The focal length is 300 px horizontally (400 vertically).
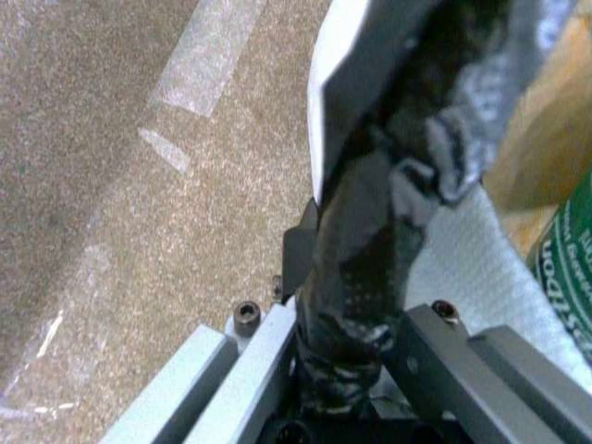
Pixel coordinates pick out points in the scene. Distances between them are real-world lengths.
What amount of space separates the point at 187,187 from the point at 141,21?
0.377 ft

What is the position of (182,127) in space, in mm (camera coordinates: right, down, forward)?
(-100, -65, 272)

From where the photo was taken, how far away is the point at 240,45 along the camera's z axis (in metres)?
0.287

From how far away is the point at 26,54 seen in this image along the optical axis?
9.21 inches

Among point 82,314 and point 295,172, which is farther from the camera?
point 295,172

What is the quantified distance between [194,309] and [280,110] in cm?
16.8

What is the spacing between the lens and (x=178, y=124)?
270mm

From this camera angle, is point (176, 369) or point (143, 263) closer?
point (176, 369)

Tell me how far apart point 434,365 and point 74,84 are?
11.68 inches

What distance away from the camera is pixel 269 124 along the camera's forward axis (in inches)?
11.75

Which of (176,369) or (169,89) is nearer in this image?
(176,369)

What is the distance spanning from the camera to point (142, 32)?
260 mm

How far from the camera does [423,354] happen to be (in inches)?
3.09

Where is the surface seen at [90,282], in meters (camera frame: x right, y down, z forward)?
(-0.170, 0.037, 0.250)

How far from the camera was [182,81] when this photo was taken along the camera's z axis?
271mm

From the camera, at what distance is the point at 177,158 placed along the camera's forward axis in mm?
271

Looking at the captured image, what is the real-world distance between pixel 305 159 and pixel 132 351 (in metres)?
0.210

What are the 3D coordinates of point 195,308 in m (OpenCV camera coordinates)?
(-0.091, 0.060, 0.278)

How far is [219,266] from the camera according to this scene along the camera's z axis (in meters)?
0.285

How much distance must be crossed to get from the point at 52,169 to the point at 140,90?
8.4 cm

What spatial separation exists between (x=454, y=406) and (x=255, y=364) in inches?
1.90
